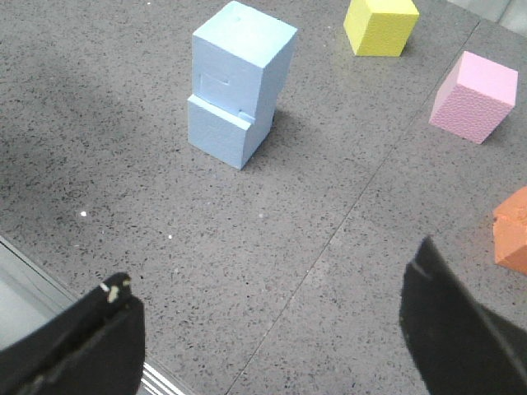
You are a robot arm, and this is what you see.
[request] If the photo is rotated 180 degrees, on which side of the smooth blue block at [242, 47] does the rough block at [511, 213] appear, left or right?
[reply] left
[request] In the camera image, which one lacks the other on its right side: the rough block at [511, 213] or the smooth blue block at [242, 47]?
[reply] the rough block
